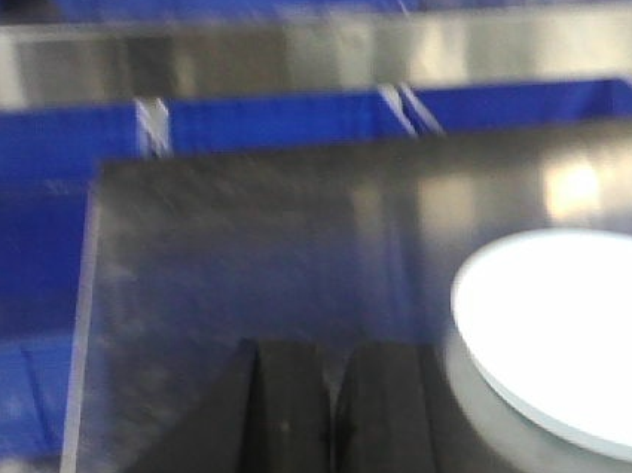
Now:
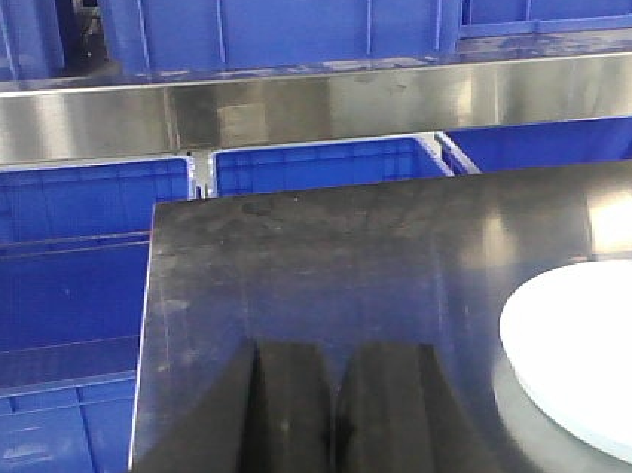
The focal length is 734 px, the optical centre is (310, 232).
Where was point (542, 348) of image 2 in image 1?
[496, 323]
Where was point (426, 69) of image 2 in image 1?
[384, 17]
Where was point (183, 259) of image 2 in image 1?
[129, 223]
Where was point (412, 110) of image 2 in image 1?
[370, 62]
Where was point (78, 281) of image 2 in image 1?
[23, 233]
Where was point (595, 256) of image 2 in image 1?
[551, 225]
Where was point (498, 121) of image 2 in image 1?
[458, 75]
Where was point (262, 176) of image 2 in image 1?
[217, 123]
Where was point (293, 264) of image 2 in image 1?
[244, 230]
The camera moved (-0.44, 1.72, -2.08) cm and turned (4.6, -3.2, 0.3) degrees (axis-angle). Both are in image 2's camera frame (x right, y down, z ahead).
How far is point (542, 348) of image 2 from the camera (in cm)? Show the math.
Same point in image 1: (496, 323)
Lens distortion: small
Without the rotation = (496, 323) rotated by (-4.6, 3.2, -0.3) degrees = (544, 384)
Shift in y = 384 − 348 = 36 px
Pixels from centre = 384 − 232 = 152 px
Depth = (focal length × move down − pixels from centre × move ahead) / shift = (734 × 1.72 − 152 × (-2.08)) / 36 = (1262.48 − (-316.16)) / 36 = 1578.64 / 36 = 43.9 cm
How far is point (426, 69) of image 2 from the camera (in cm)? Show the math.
Same point in image 1: (384, 17)
Lens distortion: small
Without the rotation = (384, 17) rotated by (-4.6, 3.2, -0.3) degrees = (423, 78)
Shift in y = 78 − 69 = 9 px, too small to triangulate
Depth ≈ 62.6 cm
